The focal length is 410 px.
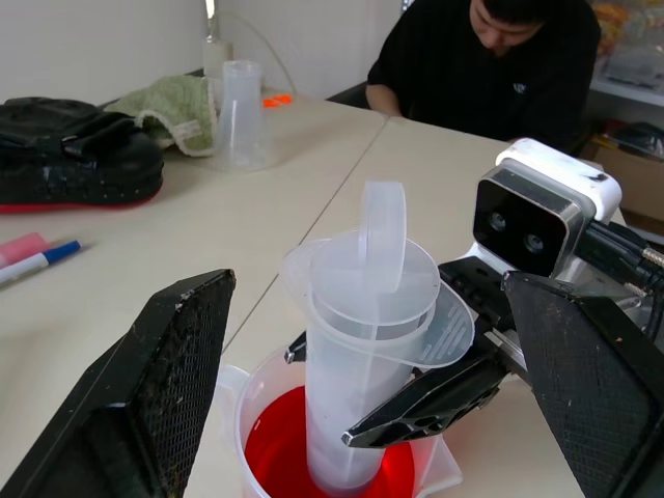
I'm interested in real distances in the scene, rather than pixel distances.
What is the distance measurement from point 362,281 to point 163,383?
2.44 inches

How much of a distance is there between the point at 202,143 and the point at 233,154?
0.05 metres

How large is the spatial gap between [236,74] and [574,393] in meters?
0.53

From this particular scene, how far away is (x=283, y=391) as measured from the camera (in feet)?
0.72

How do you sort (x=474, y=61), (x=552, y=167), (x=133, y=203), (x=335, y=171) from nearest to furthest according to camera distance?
(x=552, y=167) < (x=133, y=203) < (x=335, y=171) < (x=474, y=61)

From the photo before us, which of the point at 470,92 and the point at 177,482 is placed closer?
the point at 177,482

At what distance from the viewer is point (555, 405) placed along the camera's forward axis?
0.08m

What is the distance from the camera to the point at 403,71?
1.00 metres

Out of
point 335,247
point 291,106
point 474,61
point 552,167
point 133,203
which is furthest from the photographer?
point 474,61

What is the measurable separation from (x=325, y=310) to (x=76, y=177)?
40.7cm

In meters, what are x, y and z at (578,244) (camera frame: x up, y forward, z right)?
(0.003, 0.152, 0.092)

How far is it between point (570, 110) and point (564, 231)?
37.35 inches

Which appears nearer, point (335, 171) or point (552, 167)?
point (552, 167)

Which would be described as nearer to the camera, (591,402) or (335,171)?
(591,402)

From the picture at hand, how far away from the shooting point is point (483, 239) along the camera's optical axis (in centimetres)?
18.1

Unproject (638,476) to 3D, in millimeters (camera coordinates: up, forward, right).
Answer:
(-33, 60, 46)

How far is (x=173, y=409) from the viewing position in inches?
2.65

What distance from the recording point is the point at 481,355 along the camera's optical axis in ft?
0.53

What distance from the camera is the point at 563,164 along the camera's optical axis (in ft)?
0.50

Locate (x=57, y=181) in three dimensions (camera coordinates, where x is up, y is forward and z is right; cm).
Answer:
(7.4, 40.9, -28.1)

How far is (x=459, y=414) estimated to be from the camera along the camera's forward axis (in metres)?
0.15

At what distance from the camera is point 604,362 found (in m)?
0.07

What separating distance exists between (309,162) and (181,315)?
547 millimetres
